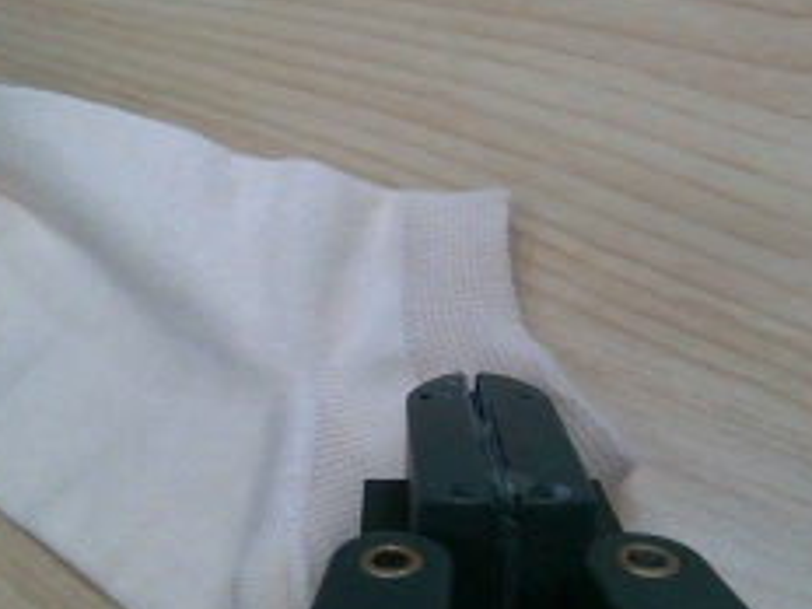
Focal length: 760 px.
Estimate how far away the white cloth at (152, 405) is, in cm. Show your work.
Real size ≈ 7.8 cm
Opposite edges: (51, 545), (325, 169)
Apparent size = √((325 − 51)² + (545 − 169)²) = 465 px
Distance from the camera = focal length × real size / apparent size = 760 × 7.8 / 465 = 12.7 cm
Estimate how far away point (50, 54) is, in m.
0.195
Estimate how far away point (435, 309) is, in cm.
10.7
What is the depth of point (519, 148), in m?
0.145
